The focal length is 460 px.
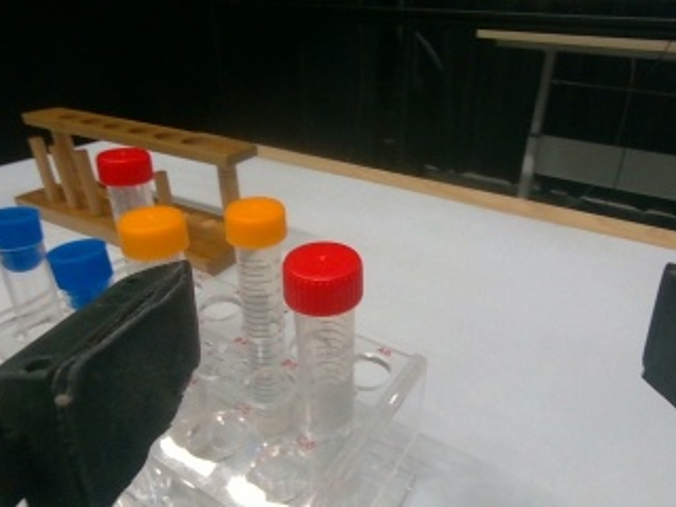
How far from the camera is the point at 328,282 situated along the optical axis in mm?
112

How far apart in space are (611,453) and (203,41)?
5.132ft

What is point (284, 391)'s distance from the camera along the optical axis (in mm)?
158

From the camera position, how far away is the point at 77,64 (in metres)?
1.157

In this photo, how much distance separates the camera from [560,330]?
29.0cm

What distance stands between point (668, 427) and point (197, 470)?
0.746 ft

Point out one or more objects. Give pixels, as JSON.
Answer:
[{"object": "clear rack", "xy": [349, 444]}]

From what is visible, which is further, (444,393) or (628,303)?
(628,303)

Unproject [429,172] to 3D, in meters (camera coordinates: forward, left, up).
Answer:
(2.284, -0.465, 0.409)

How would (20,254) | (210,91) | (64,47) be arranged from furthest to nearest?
(210,91) → (64,47) → (20,254)

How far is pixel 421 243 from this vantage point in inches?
15.61

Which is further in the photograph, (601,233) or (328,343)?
(601,233)

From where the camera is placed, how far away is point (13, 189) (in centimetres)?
51.1

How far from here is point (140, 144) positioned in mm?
371

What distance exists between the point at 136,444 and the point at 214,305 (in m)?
0.137

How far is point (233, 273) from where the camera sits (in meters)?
0.358

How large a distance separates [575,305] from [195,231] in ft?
0.980

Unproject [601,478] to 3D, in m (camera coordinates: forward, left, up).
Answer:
(0.198, -0.119, -0.102)
